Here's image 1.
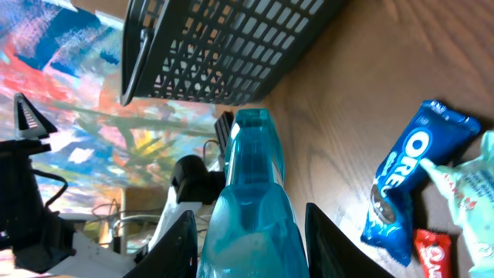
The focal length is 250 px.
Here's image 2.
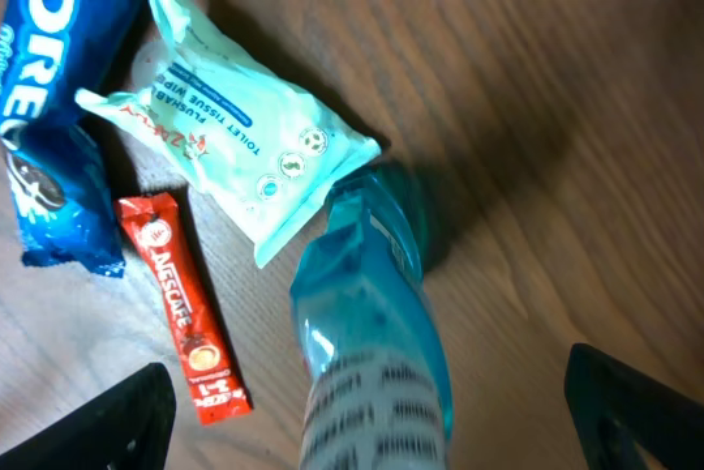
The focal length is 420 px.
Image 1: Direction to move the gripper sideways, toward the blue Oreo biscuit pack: right.
